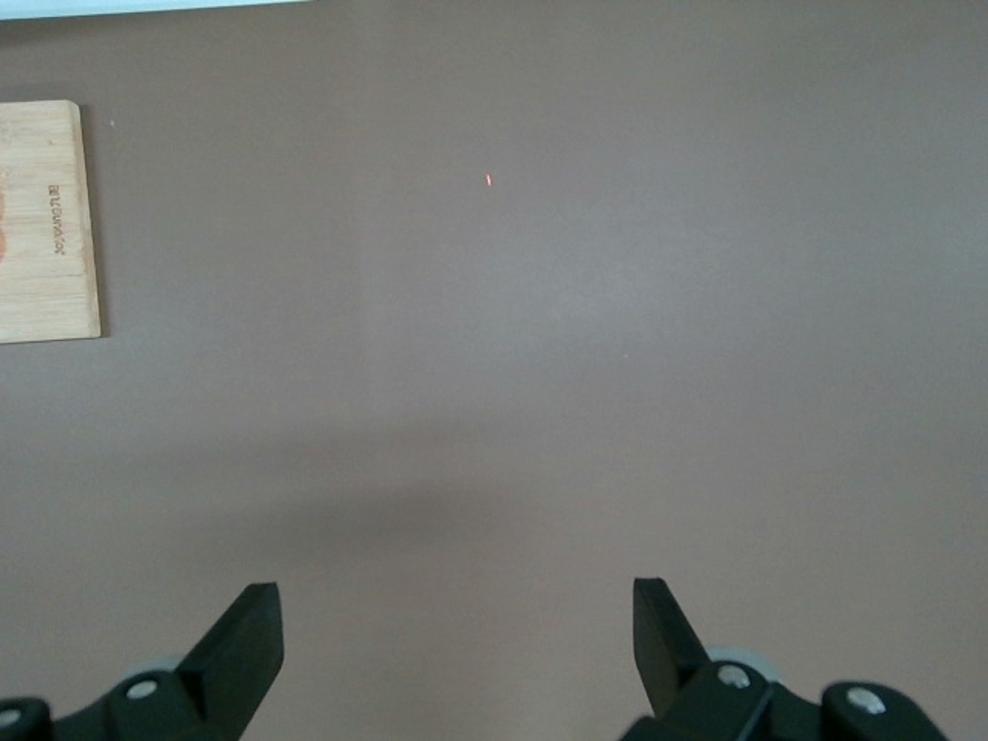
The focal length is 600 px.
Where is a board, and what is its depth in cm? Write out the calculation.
Position in the image: (50, 301)
Opposite edges: (50, 101), (50, 338)
Span in pixels = 338 - 101 = 237 px
Physical span ~ 23.6 cm
Distance from the camera = focal length * physical span / span in pixels = 600 * 23.6 / 237 = 59.7 cm
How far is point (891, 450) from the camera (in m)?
0.630
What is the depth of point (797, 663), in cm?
64.4
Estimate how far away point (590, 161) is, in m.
0.610
